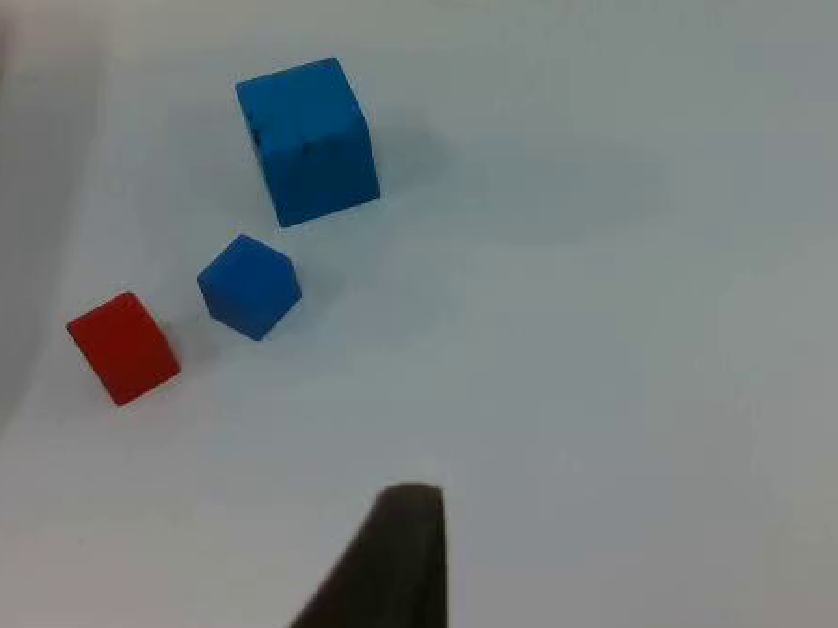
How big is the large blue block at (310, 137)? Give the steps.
Physical size ≈ 6.8 cm
Endpoints: (288, 69), (334, 211)
Size in the image = sqrt((334 - 288)^2 + (211 - 69)^2) = 149 px
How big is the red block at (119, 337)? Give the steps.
Physical size ≈ 3.9 cm
Endpoints: (99, 307), (152, 388)
Size in the image = sqrt((152 - 99)^2 + (388 - 307)^2) = 97 px
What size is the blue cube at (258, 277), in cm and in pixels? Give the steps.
Physical size ≈ 4.0 cm
Endpoints: (217, 320), (281, 255)
Size in the image = sqrt((281 - 217)^2 + (320 - 255)^2) = 91 px
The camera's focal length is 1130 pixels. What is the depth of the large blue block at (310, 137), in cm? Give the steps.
Depth = focal length * physical size / size in the image = 1130 * 6.8 / 149 = 51.6 cm
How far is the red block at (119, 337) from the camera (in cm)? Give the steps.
Depth = focal length * physical size / size in the image = 1130 * 3.9 / 97 = 45.4 cm
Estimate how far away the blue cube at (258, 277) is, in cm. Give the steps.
Depth = focal length * physical size / size in the image = 1130 * 4.0 / 91 = 49.7 cm
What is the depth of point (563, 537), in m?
0.418
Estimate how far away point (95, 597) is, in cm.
41.2
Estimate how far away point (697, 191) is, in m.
0.529
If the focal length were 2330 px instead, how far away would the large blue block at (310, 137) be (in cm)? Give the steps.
Depth = focal length * physical size / size in the image = 2330 * 6.8 / 149 = 106.3 cm
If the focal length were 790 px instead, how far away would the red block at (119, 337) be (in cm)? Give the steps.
Depth = focal length * physical size / size in the image = 790 * 3.9 / 97 = 31.8 cm
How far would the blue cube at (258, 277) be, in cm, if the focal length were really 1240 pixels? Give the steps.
Depth = focal length * physical size / size in the image = 1240 * 4.0 / 91 = 54.5 cm
